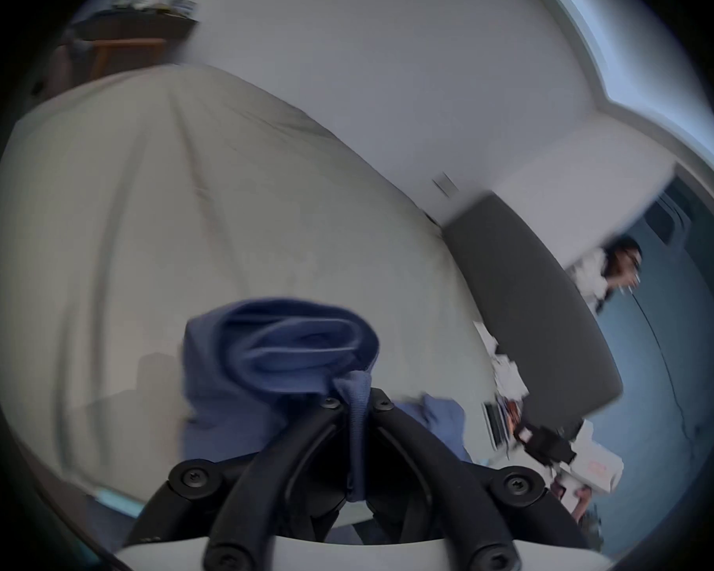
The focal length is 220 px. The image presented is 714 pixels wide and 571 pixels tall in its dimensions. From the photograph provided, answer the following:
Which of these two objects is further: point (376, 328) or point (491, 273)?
point (491, 273)

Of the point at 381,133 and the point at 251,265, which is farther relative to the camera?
the point at 381,133

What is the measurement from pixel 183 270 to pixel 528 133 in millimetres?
1950

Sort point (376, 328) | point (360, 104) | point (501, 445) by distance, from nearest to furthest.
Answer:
point (376, 328), point (501, 445), point (360, 104)

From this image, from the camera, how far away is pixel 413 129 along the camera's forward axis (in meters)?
1.10

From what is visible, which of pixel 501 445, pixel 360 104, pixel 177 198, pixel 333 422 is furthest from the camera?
pixel 360 104

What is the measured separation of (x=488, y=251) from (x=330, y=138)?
42.39 inches

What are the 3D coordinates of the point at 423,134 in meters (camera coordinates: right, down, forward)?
(0.398, -0.925, 1.124)

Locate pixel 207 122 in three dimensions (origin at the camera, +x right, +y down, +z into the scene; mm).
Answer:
(-401, -434, 404)

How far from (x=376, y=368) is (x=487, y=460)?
0.47 metres

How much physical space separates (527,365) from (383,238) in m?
0.80

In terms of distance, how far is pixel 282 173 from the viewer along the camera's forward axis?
51.1cm

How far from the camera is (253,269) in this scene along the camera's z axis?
300 millimetres

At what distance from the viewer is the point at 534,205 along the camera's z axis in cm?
100.1

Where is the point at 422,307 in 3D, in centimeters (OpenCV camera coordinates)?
(18.5, 6.4, 61.8)

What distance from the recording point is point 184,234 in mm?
244

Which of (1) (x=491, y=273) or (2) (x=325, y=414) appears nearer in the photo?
(2) (x=325, y=414)

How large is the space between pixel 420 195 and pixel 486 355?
1.13 meters

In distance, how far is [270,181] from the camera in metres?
0.46

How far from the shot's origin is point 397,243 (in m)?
0.77

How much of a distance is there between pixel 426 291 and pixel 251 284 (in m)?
0.56

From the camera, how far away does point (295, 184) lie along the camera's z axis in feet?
1.72

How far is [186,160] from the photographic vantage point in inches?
11.95
